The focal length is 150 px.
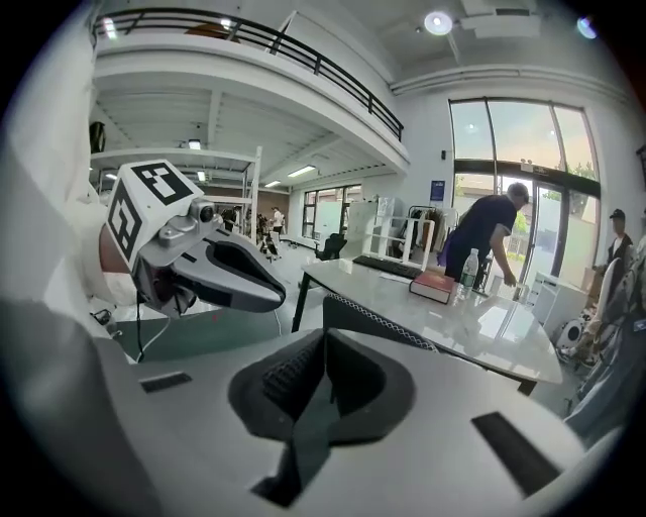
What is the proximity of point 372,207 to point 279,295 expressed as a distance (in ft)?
13.25

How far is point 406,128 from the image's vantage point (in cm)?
306.8

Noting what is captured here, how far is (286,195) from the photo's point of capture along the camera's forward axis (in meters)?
6.08

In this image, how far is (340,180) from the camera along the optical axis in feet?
16.17

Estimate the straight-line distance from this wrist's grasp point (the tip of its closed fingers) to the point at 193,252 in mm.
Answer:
125

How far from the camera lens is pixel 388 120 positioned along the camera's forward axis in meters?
2.76

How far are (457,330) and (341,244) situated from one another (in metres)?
3.21

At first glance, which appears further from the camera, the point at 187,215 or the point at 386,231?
the point at 386,231

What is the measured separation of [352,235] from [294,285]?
195.7cm

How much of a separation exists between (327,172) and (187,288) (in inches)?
219.04

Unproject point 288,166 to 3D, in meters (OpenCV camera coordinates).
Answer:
(-1.030, -2.521, 3.955)

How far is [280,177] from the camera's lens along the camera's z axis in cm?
494.2

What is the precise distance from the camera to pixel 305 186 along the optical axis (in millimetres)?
5882

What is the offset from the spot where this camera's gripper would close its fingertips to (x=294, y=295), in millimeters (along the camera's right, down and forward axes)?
(-441, 563, 2111)

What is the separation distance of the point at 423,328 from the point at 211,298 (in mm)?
508

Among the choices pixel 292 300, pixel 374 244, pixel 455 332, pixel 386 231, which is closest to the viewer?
pixel 455 332

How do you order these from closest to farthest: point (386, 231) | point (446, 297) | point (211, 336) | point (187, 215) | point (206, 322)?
point (187, 215) → point (446, 297) → point (211, 336) → point (206, 322) → point (386, 231)

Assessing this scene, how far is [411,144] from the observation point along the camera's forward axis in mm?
3097

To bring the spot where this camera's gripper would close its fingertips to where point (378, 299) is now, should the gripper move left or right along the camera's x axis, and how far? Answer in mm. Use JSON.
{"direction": "right", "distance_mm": 213}

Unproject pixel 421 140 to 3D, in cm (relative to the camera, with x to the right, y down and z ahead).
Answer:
(240.8, -281.2, 288.6)

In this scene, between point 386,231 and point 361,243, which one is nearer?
point 386,231

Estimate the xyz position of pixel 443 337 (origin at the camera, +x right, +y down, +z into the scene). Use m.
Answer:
(0.334, 0.234, 0.332)

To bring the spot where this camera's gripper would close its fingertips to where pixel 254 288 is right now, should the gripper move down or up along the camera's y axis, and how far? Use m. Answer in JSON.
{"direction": "up", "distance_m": 0.024}

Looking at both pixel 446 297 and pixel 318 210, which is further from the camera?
pixel 318 210

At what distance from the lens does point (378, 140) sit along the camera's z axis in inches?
96.25

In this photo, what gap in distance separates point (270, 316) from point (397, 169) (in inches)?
158.42

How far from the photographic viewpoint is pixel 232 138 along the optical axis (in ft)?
8.17
